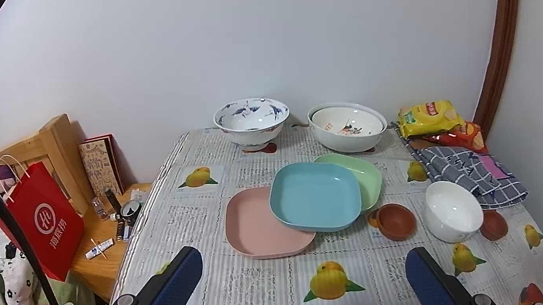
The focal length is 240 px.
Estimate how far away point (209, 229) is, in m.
0.384
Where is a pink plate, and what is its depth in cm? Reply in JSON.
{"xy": [254, 232], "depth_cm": 38.0}
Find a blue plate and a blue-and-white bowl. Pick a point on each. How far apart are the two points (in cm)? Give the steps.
Blue plate: pixel (313, 196), depth ≈ 40.4 cm
Blue-and-white bowl: pixel (252, 121), depth ≈ 61.5 cm
Gap in the image plane ≈ 23.5 cm
Depth gap = 61.5 - 40.4 = 21.1 cm
Straight-line distance = √(gap in the image plane² + depth gap²) = √(23.5² + 21.1²) = 31.6 cm
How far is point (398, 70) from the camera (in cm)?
60.1
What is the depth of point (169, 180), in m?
0.472
